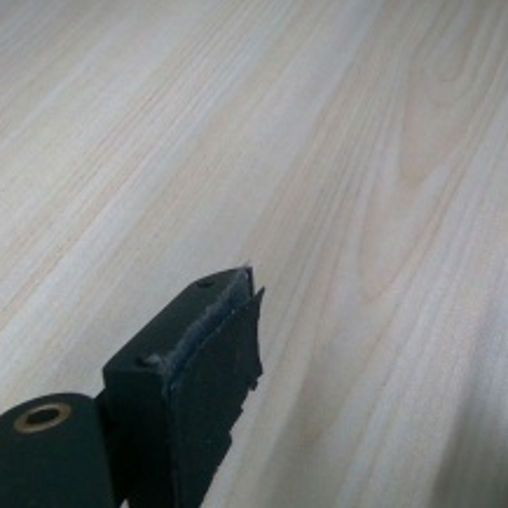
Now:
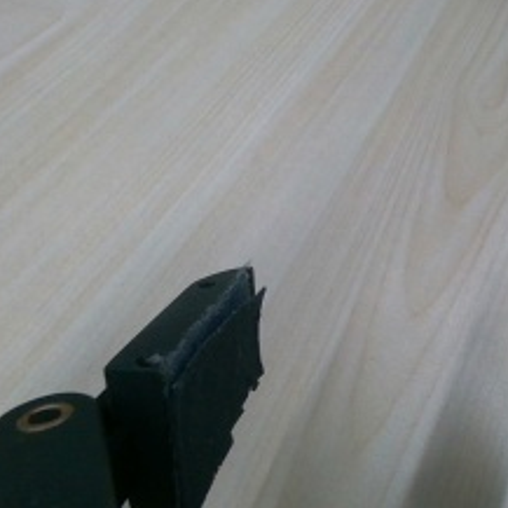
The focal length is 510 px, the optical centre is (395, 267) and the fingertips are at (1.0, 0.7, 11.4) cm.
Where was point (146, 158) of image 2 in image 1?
[82, 150]
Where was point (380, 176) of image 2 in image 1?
[332, 157]
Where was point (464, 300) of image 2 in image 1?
[421, 282]
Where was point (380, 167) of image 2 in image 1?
[332, 147]
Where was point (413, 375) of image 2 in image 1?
[367, 363]
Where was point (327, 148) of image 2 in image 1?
[276, 131]
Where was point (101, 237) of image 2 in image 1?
[35, 237]
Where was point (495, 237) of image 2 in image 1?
[453, 215]
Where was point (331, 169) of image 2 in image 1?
[280, 152]
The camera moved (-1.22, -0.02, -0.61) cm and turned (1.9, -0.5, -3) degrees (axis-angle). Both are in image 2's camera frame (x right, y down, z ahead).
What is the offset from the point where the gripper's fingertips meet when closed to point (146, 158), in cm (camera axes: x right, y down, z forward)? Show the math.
Match in image 1: (82, 150)
Lens distortion: small
With the camera's turn undone = (82, 150) rotated by (-1.9, 0.5, 3) degrees = (96, 152)
Disparity in x = 96 - 146 = -50 px
Pixels from centre = 96 - 395 = -299 px
Depth = (focal length * move right - pixels from centre * move ahead) / disparity = (510 * (-1.22) - (-299) * (-0.61)) / (-50) = (-622.2 - 182.39) / (-50) = -804.59 / (-50) = 16.1 cm
Right of the camera = (x - centre x) * depth / focal length = (146 - 395) * 16.1 / 510 = -7.9 cm
Down from the camera = (y - centre y) * depth / focal length = (158 - 267) * 16.1 / 510 = -3.4 cm
Offset = (right, down, depth) - fingertips = (-7.9, -3.4, 16.1) - (1.0, 0.7, 11.4) = (-8.9, -4.1, 4.7) cm
Between the fingers? no
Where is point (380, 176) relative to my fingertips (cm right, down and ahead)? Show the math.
Match in image 1: (332, 157)
Lens distortion: small
With the camera's turn undone = (332, 157) rotated by (-1.9, 0.5, 3) degrees = (342, 172)
Disparity in x = 342 - 380 = -38 px
Pixels from centre = 342 - 395 = -53 px
Depth = (focal length * move right - pixels from centre * move ahead) / disparity = (510 * (-1.22) - (-53) * (-0.61)) / (-38) = (-622.2 - 32.33) / (-38) = -654.53 / (-38) = 17.2 cm
Right of the camera = (x - centre x) * depth / focal length = (380 - 395) * 17.2 / 510 = -0.5 cm
Down from the camera = (y - centre y) * depth / focal length = (176 - 267) * 17.2 / 510 = -3.1 cm
Offset = (right, down, depth) - fingertips = (-0.5, -3.1, 17.2) - (1.0, 0.7, 11.4) = (-1.5, -3.8, 5.8) cm
Between the fingers? no
